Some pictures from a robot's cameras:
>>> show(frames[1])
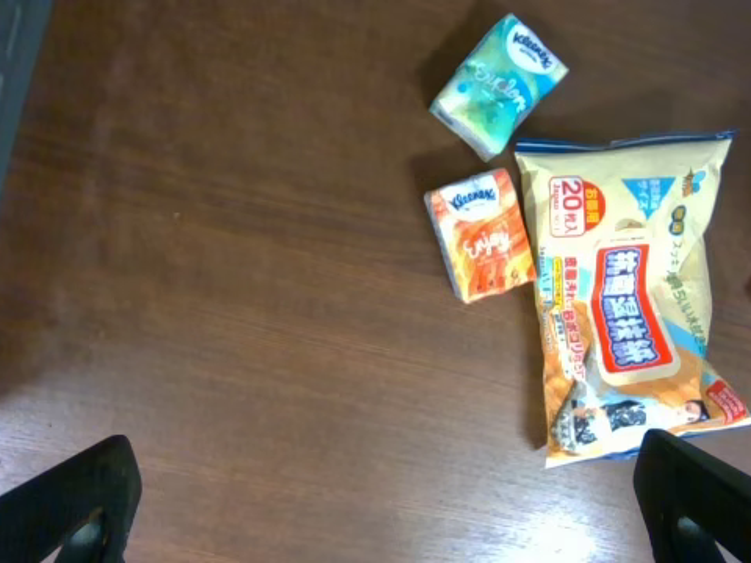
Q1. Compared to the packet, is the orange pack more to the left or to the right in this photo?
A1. left

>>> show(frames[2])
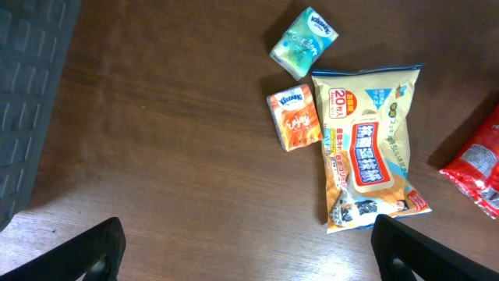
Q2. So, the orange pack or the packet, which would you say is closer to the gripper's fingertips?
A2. the orange pack

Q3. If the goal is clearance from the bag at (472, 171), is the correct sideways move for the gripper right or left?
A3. left

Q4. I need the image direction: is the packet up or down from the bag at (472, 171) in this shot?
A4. up

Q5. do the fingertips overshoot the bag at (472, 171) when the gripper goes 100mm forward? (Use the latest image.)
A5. nope

